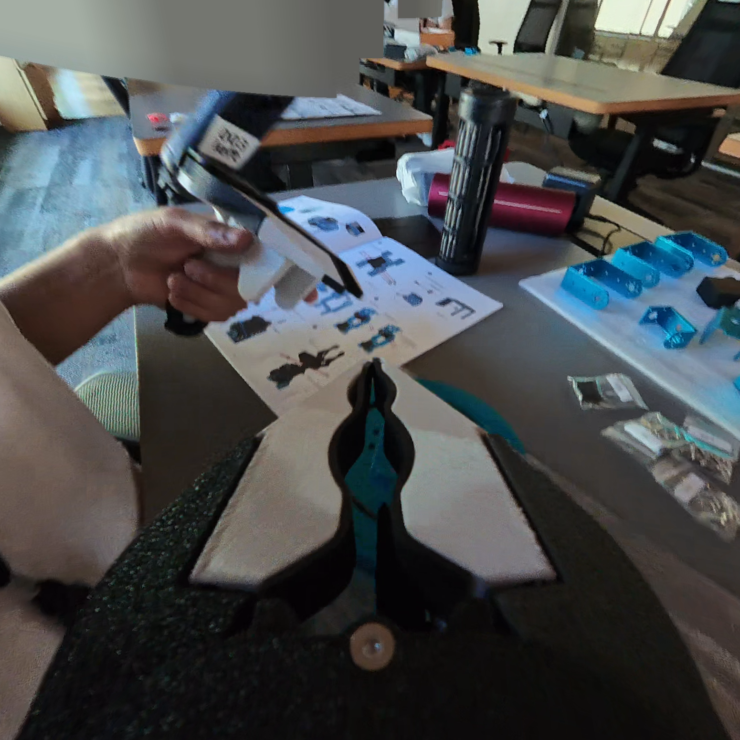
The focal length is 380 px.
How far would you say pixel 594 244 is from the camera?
56.6 cm

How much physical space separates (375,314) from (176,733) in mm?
401

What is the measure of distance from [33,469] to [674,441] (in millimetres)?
421

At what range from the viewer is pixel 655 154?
1911 mm

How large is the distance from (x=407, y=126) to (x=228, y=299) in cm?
101.1

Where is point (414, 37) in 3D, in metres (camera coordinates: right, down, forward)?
(0.298, -2.177, 2.738)

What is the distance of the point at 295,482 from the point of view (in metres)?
0.080

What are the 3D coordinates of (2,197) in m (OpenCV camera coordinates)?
(-2.394, -1.104, 2.663)

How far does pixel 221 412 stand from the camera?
0.322 m

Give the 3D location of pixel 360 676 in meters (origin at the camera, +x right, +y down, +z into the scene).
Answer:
(-0.001, 0.040, 0.047)

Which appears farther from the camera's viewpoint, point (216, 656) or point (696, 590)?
point (696, 590)

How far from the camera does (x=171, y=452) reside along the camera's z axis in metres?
0.293

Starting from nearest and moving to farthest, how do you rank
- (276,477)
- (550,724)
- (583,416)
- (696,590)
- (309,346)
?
1. (550,724)
2. (276,477)
3. (696,590)
4. (583,416)
5. (309,346)

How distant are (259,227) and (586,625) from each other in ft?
0.841

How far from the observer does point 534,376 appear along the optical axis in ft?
1.177

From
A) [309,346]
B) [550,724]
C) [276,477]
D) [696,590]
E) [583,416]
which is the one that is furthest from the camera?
[309,346]

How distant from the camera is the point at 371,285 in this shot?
18.43 inches

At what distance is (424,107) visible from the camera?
2.697 metres

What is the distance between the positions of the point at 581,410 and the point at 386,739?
0.341m

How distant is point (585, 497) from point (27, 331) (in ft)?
1.400

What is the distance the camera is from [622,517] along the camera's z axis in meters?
0.254

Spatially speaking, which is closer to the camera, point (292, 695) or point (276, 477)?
point (292, 695)
